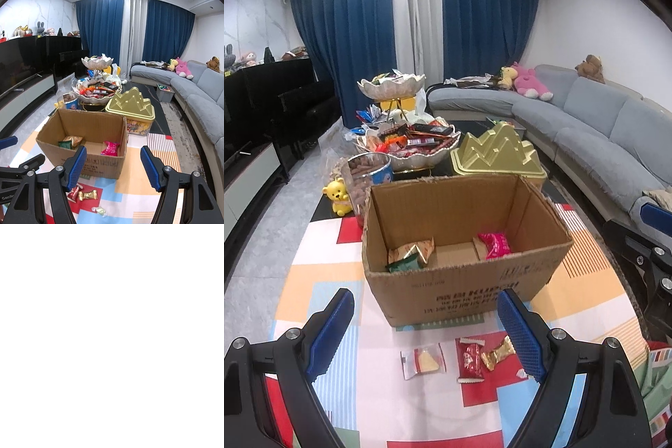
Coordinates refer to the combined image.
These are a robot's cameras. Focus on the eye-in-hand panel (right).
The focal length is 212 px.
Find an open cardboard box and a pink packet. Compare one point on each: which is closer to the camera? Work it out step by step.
Open cardboard box: at (462, 296), depth ≈ 24.1 cm
Pink packet: at (492, 244), depth ≈ 34.5 cm
Depths: 24.1 < 34.5
Closer: open cardboard box
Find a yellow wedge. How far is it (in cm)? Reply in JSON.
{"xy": [423, 360], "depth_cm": 25.0}
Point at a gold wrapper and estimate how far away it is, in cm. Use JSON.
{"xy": [496, 351], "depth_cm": 24.8}
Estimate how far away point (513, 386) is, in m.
0.219
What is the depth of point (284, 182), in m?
1.464
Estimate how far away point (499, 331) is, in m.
0.282
